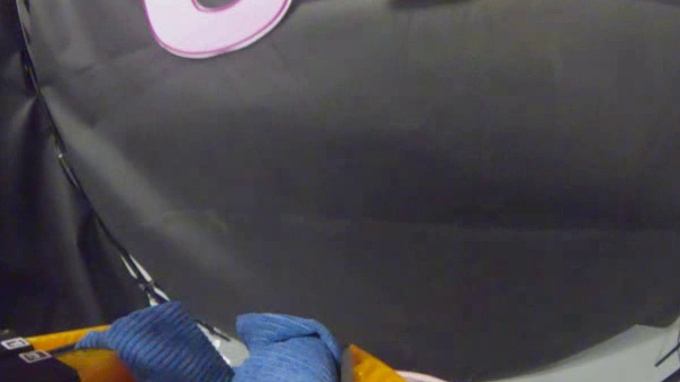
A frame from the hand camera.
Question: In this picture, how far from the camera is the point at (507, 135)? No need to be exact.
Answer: Around 40 centimetres.

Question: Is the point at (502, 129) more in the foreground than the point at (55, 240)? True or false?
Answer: True.

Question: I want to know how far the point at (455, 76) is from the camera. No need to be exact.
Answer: It's roughly 39 centimetres from the lens.

